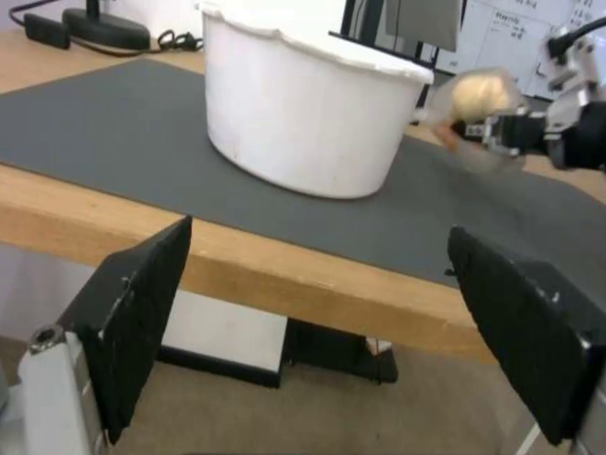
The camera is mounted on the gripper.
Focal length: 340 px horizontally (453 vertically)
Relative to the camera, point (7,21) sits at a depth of twenty-seven inches.
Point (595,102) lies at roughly twelve inches from the camera.
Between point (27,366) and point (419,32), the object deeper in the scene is point (419,32).
